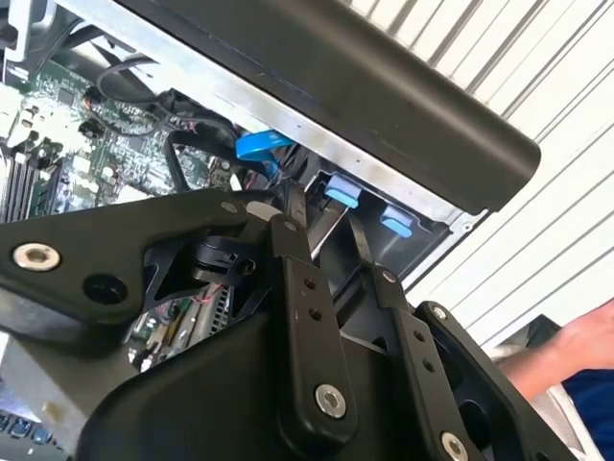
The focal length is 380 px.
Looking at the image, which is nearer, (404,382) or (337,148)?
(404,382)

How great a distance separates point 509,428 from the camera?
8.3cm

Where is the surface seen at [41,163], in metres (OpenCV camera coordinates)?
(-0.224, -0.055, 0.319)

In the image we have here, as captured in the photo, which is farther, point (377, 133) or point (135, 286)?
point (377, 133)

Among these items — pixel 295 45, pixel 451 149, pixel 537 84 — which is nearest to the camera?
pixel 295 45

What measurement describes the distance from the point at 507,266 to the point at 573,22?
0.759 feet

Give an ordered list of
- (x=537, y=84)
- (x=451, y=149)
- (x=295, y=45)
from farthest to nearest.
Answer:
(x=537, y=84), (x=451, y=149), (x=295, y=45)

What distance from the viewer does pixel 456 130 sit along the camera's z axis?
151 millimetres

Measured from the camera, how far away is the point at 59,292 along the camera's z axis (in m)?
0.06

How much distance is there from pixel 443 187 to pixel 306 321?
0.11m

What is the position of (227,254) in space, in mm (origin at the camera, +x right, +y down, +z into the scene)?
(-22, 7, 106)

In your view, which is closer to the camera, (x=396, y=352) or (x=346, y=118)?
(x=396, y=352)

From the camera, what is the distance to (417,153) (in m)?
0.15

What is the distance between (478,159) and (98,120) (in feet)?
0.95

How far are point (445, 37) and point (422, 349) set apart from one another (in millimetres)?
261

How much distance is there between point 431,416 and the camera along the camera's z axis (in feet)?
0.23

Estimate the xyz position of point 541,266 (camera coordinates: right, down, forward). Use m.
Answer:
(0.250, 0.040, 0.400)

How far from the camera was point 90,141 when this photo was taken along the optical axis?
0.32 metres

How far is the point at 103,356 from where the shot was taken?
0.218ft

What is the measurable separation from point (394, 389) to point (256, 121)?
0.409 feet

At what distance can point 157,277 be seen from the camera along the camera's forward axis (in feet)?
0.30

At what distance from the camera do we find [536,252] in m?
0.39

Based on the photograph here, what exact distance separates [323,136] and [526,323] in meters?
0.43
